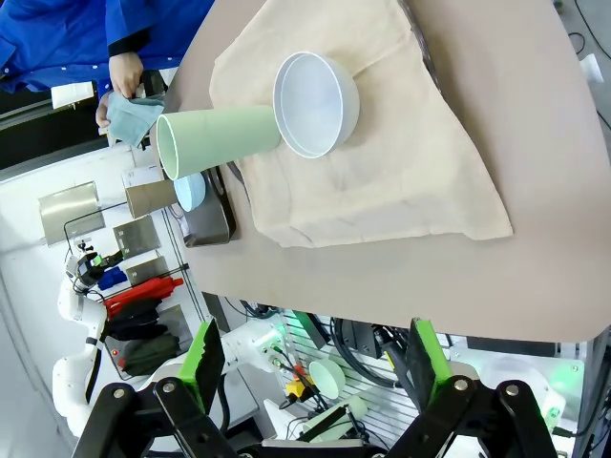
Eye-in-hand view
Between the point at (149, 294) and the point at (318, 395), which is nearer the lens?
the point at (318, 395)
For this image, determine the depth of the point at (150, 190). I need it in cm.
approximately 84.0 centimeters
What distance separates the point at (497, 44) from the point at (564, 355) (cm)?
approximately 41.0 centimeters
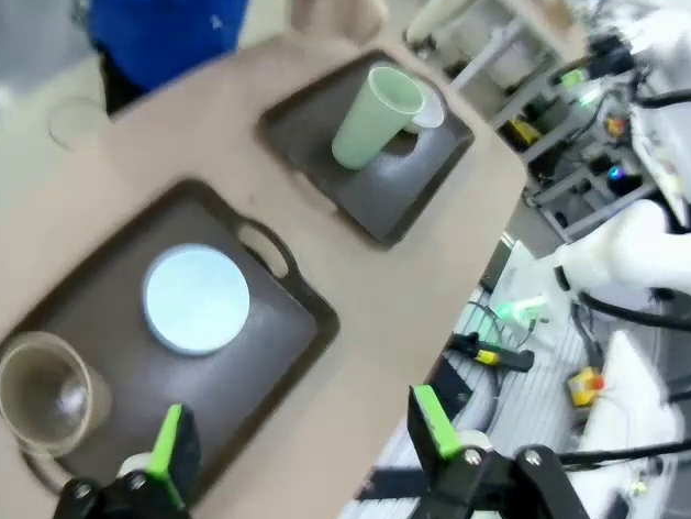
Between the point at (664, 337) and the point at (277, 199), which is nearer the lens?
the point at (277, 199)
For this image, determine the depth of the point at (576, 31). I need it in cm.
approximately 174.8 centimeters
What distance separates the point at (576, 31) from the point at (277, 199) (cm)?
approximately 222.0 centimeters
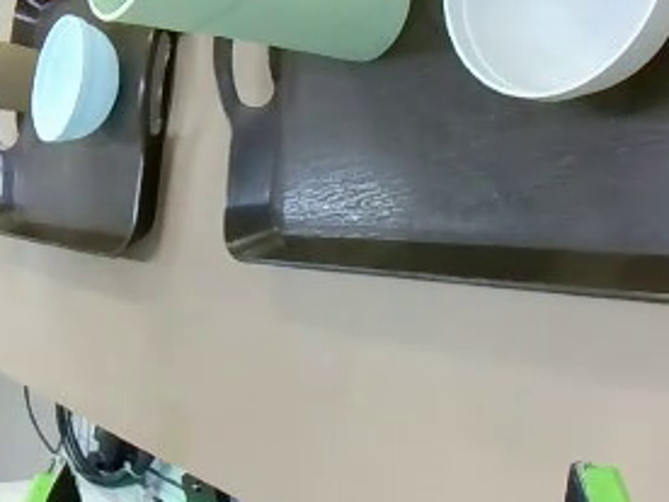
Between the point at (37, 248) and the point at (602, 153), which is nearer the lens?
the point at (602, 153)
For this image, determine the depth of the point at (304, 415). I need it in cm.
approximately 52.9 centimeters
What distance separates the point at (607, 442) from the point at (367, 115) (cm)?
approximately 23.0 centimeters
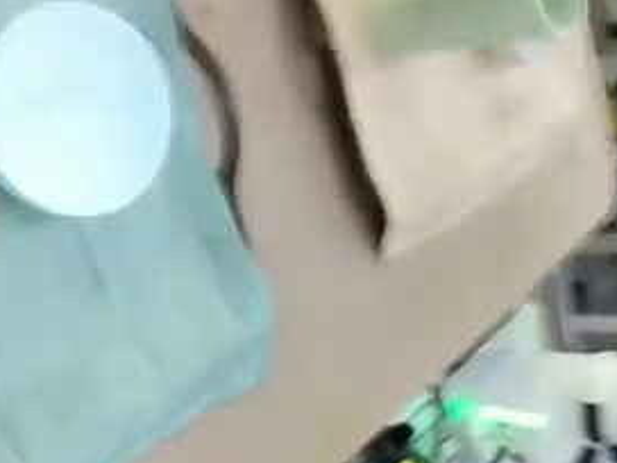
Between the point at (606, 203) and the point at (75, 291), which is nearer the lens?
the point at (75, 291)
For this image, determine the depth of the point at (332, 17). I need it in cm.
approximately 61.6 centimeters
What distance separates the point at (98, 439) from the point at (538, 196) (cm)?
approximately 58.0 centimeters
